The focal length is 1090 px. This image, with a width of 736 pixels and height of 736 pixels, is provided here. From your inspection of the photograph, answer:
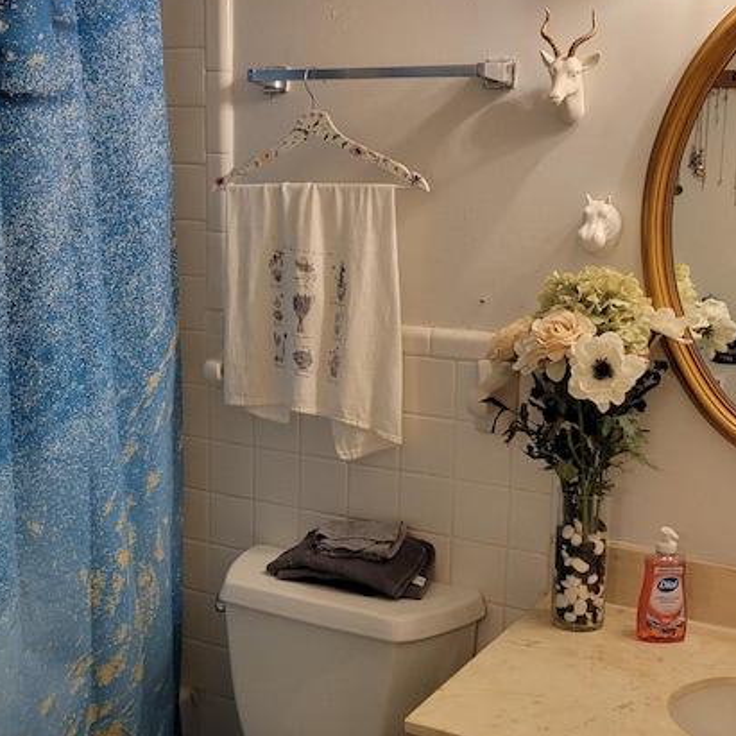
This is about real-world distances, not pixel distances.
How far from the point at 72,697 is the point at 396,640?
1.88ft

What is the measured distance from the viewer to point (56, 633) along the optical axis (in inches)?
71.6

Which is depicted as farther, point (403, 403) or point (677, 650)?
point (403, 403)

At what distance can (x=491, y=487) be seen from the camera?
188 cm

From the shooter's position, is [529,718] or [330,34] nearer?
[529,718]

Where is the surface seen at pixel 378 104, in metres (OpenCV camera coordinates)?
(0.02, -0.46, 1.91)

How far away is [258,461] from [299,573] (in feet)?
0.99

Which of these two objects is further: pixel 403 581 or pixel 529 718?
pixel 403 581

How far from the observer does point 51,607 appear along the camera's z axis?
1.80 metres

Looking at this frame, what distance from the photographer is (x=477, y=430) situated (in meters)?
1.87

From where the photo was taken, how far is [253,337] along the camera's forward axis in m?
2.01

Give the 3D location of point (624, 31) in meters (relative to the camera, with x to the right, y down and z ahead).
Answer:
(0.40, -0.52, 1.68)

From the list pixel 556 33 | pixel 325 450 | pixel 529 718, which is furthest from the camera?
pixel 325 450

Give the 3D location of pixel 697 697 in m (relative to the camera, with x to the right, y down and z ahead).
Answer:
(0.47, 0.47, 1.53)

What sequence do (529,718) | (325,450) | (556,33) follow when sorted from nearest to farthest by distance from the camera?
(529,718) < (556,33) < (325,450)

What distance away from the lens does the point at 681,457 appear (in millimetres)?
1717

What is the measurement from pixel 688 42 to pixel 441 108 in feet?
1.39

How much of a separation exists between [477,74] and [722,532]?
0.83 metres

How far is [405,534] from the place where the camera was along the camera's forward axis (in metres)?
1.93

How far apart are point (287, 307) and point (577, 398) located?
615mm

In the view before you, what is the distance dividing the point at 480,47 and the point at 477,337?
0.48 meters

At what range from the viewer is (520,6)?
1759 mm

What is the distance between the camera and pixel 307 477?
2077 millimetres
